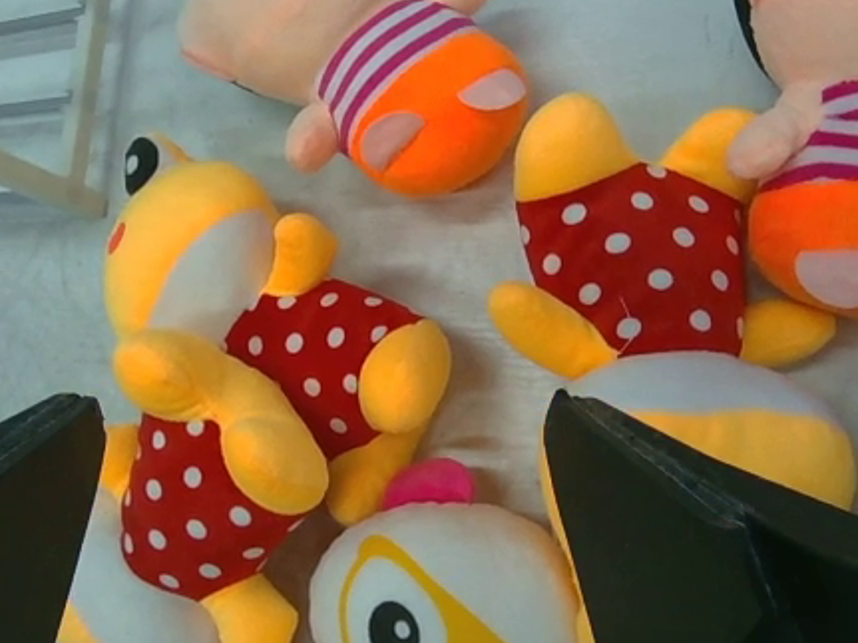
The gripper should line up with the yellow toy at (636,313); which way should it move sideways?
right
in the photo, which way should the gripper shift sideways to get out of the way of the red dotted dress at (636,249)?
left
